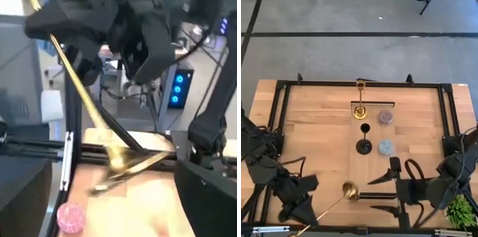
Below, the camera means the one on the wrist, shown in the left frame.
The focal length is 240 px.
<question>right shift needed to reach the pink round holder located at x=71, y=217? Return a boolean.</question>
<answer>False</answer>
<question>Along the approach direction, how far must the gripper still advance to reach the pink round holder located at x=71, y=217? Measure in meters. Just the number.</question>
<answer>0.306</answer>
